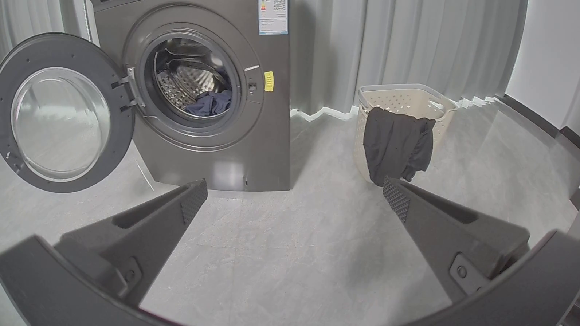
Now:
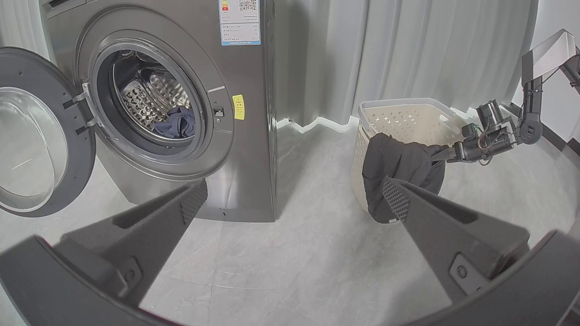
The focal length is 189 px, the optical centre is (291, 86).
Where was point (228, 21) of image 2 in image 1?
[265, 17]
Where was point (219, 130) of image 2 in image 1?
[251, 101]
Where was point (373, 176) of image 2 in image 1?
[372, 144]
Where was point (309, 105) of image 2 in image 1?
[315, 96]
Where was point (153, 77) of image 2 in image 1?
[179, 69]
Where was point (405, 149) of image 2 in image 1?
[396, 118]
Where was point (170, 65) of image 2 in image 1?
[216, 49]
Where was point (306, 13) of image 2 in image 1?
[312, 13]
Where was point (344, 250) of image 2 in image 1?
[351, 213]
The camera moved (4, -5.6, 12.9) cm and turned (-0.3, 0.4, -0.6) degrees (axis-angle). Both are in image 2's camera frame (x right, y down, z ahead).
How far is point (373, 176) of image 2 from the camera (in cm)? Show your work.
Match in image 1: (372, 144)
Lens distortion: too large to triangulate
Depth ≈ 48.4 cm
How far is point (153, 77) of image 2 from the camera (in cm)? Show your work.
Match in image 1: (179, 69)
Lens distortion: too large to triangulate
Depth ≈ 65.1 cm
